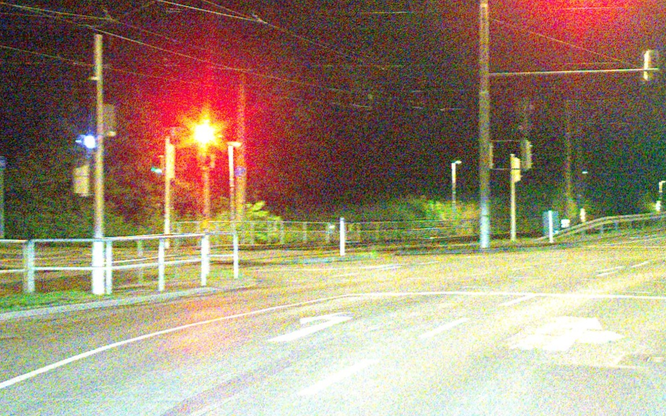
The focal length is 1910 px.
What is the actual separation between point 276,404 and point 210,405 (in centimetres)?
49

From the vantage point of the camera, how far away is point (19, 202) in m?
68.1

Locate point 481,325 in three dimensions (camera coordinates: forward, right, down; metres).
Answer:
(22.72, 1.77, 1.39)

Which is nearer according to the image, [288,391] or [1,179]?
[288,391]

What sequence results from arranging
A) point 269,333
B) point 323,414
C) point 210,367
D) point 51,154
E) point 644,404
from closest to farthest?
point 323,414 < point 644,404 < point 210,367 < point 269,333 < point 51,154

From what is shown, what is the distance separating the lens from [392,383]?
15.8m

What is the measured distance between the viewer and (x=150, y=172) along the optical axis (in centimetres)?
7038

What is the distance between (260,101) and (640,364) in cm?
6268

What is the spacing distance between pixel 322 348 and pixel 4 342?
4011 millimetres

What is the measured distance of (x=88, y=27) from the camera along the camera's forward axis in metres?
71.2

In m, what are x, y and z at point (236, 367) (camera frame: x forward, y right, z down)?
(17.26, -0.87, 1.43)

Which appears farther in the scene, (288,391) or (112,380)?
(112,380)

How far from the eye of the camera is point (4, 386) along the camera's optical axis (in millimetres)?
15734

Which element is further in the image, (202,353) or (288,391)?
(202,353)

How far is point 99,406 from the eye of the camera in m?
14.1

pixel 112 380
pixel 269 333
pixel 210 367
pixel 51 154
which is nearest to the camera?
pixel 112 380

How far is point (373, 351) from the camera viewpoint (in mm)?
18796

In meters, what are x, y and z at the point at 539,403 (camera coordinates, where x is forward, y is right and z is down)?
(14.40, 1.56, 1.47)

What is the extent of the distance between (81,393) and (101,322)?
9.50 m

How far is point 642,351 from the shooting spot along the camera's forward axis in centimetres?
1940

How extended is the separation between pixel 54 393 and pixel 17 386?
2.71 feet

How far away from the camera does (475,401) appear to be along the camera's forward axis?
571 inches

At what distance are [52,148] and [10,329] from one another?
4579cm
